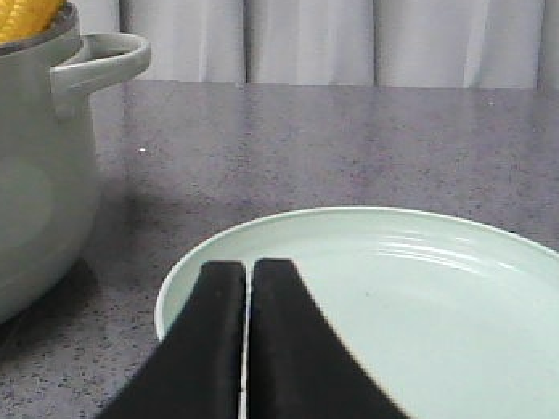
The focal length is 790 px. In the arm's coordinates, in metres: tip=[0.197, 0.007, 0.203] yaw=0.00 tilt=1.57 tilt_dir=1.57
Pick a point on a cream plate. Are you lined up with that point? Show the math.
Cream plate: pixel (505, 349)
Where the gripper would land if lowered straight down: below the image
Gap right in the image ≈ 0.110 m
Gap up in the image ≈ 0.181 m
Image right, in the arm's axes = (cos(yaw), sin(yaw)) = (cos(0.00), sin(0.00)) = (1.000, 0.000)
Image up, in the arm's axes = (-sin(yaw), cos(yaw)) = (0.000, 1.000)
Move = gap right · image right + gap up · image up = 0.110 · (1.000, 0.000) + 0.181 · (0.000, 1.000) = (0.110, 0.181) m
New position = tip + move = (0.197, 0.007) + (0.110, 0.181) = (0.307, 0.188) m
Length of the move = √(0.110² + 0.181²) = 0.212 m
Lined up (within 0.02 m)? 0.212 ≥ 0.02, so no
